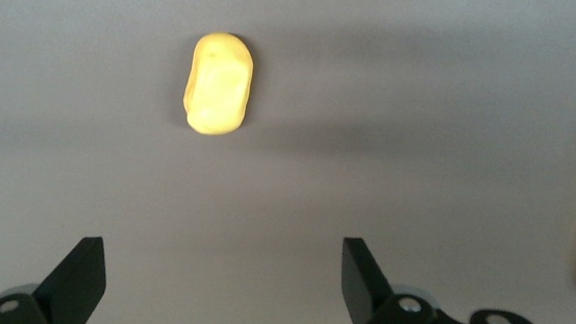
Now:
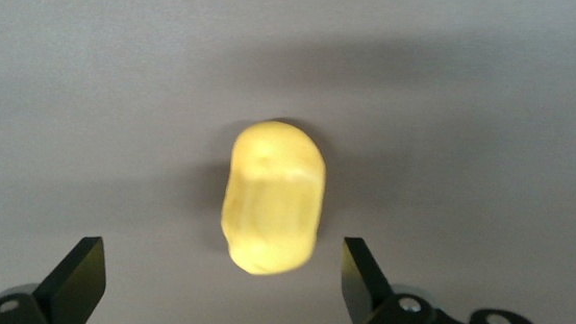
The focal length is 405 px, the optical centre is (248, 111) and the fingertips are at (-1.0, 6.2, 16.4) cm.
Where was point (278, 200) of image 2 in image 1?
[219, 82]
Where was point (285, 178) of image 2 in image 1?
[225, 67]
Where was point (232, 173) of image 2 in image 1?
[193, 63]
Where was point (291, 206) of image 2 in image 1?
[227, 86]
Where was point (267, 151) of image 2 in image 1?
[214, 49]
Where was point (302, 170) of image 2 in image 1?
[236, 63]
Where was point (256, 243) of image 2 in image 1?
[204, 110]
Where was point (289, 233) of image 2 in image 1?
[225, 105]
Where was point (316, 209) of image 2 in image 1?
[245, 90]
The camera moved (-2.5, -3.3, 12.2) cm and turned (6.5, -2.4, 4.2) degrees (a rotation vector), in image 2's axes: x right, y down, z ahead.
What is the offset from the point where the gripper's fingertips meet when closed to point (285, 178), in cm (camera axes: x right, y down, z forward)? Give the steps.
In image 1: (225, 67)
Lens distortion: small
Corrected for the turn = (225, 67) rotated by (-6.5, 2.4, -4.2) degrees = (241, 114)
Shift in y = 114 - 178 = -64 px
Pixels from centre = 114 - 111 = 3 px
Depth = (focal length × move down - pixels from centre × move ahead) / shift = (405 × (-3.3) - 3 × 12.2) / (-64) = (-1336.5 - 36.6) / (-64) = -1373.1 / (-64) = 21.5 cm
Right of the camera = (x - centre x) × depth / focal length = (285 - 248) × 21.5 / 405 = 2.0 cm
Down from the camera = (y - centre y) × depth / focal length = (178 - 111) × 21.5 / 405 = 3.6 cm
Offset = (right, down, depth) - fingertips = (2.0, 3.6, 21.5) - (-1.0, 6.2, 16.4) = (3.0, -2.6, 5.1) cm
Would the fingertips close on that exact spot? no
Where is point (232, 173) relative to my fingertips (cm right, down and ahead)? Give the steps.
In image 1: (193, 63)
Lens distortion: small
Corrected for the turn = (193, 63) rotated by (-6.5, 2.4, -4.2) degrees = (209, 113)
Shift in y = 113 - 173 = -60 px
Pixels from centre = 113 - 111 = 2 px
Depth = (focal length × move down - pixels from centre × move ahead) / shift = (405 × (-3.3) - 2 × 12.2) / (-60) = (-1336.5 - 24.4) / (-60) = -1360.9 / (-60) = 22.7 cm
Right of the camera = (x - centre x) × depth / focal length = (232 - 248) × 22.7 / 405 = -0.9 cm
Down from the camera = (y - centre y) × depth / focal length = (173 - 111) × 22.7 / 405 = 3.5 cm
Offset = (right, down, depth) - fingertips = (-0.9, 3.5, 22.7) - (-1.0, 6.2, 16.4) = (0.1, -2.7, 6.3) cm
Would the fingertips close on that exact spot? no
